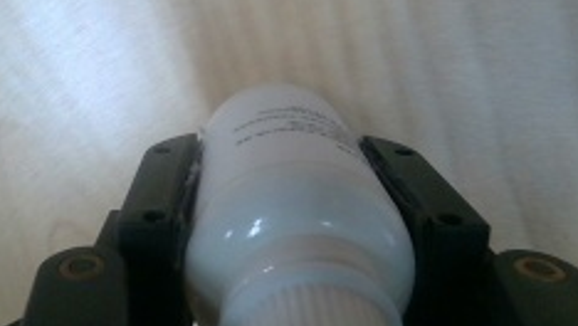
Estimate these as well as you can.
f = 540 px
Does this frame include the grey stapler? No
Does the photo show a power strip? No
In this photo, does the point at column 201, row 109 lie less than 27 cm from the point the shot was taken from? Yes
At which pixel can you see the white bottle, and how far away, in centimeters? column 295, row 221, 7.1 cm
